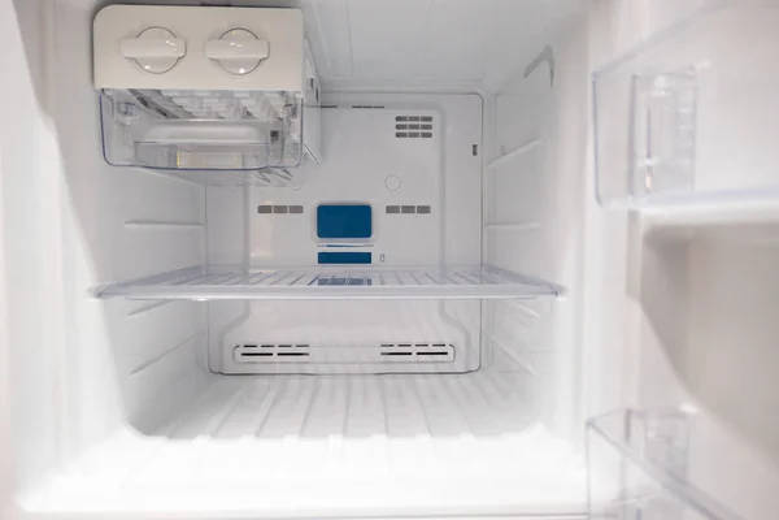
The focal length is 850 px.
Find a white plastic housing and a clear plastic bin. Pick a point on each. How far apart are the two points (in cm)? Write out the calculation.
White plastic housing: at (200, 47), depth ≈ 81.4 cm
Clear plastic bin: at (204, 131), depth ≈ 88.3 cm
Gap in the image plane ≈ 7.1 cm
Depth gap = 88.3 − 81.4 = 6.9 cm
Distance = √(gap in the image plane² + depth gap²) = √(7.1² + 6.9²) = 9.9 cm
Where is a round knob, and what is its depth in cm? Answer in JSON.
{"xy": [155, 50], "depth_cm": 80.5}
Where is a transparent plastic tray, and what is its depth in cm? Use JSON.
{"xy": [335, 285], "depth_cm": 93.9}
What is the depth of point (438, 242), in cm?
119.2
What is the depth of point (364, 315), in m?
1.197
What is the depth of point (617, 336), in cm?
74.6
